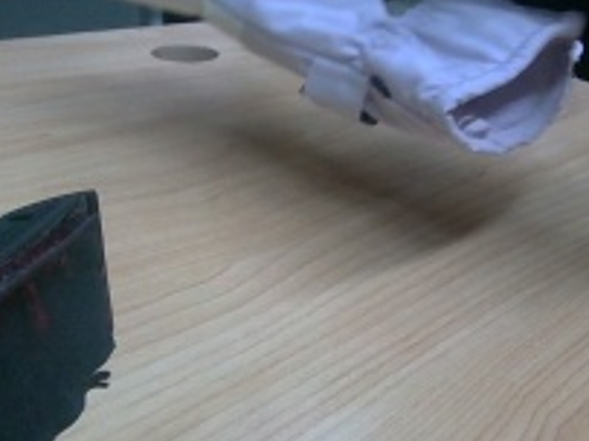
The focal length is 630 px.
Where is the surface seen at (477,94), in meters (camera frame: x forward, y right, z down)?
(0.215, 0.064, -0.044)

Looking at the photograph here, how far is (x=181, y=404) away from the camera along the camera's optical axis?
17.8 cm

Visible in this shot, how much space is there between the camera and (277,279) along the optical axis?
9.12 inches

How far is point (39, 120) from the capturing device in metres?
0.351

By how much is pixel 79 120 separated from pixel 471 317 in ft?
0.796

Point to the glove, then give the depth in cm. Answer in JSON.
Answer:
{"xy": [390, 24], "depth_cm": 24.1}

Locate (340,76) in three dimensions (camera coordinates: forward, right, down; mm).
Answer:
(242, 18, -56)

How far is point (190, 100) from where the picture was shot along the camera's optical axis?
1.295ft

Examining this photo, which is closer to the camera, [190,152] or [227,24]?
[227,24]

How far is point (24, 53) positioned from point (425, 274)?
1.151 feet

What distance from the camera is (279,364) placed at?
0.194 meters

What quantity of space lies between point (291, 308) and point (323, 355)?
25 mm

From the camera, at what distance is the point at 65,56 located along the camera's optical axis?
0.458 metres

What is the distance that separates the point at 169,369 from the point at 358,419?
0.057 meters

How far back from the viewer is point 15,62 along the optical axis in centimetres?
43.7

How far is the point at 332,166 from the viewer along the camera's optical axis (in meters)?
0.322

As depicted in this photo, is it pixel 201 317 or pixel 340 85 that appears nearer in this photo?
pixel 201 317

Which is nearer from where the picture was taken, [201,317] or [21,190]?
[201,317]
